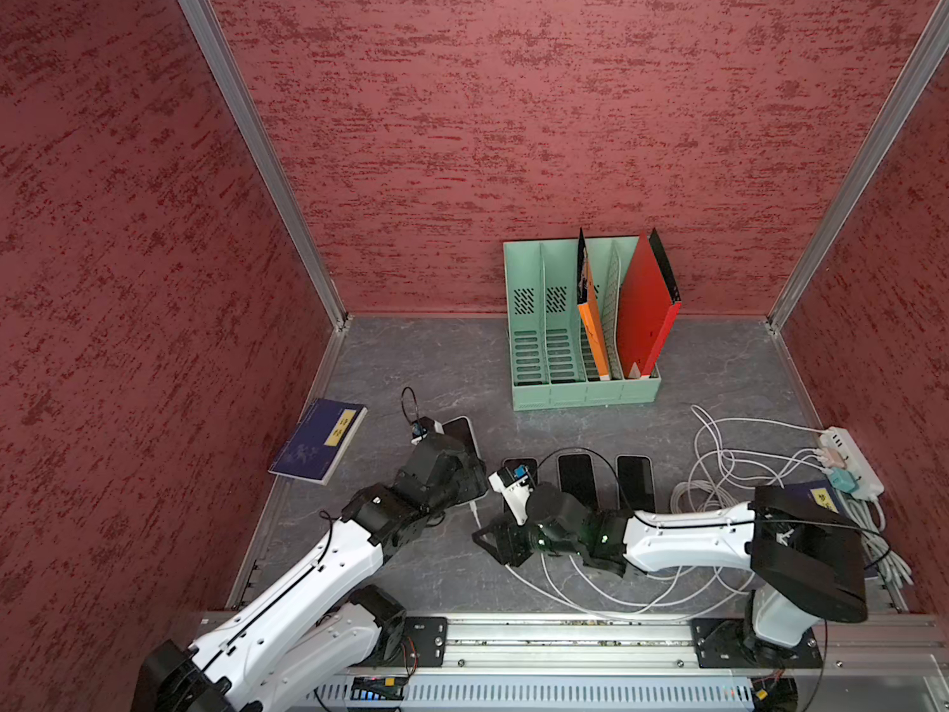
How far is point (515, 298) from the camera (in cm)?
112.2
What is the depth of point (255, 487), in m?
0.920
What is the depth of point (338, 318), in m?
1.251
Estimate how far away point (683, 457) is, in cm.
97.7
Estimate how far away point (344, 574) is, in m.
0.497
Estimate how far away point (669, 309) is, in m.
0.842
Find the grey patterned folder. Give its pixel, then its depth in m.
(613, 267), 1.049 m
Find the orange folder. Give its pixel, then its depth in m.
(586, 302), 0.829 m
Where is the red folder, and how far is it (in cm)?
(646, 328), 91.4 cm
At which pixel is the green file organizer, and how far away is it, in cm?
(553, 366), 112.8 cm
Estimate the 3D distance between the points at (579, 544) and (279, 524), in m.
0.612
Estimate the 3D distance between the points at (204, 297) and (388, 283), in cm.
46.7
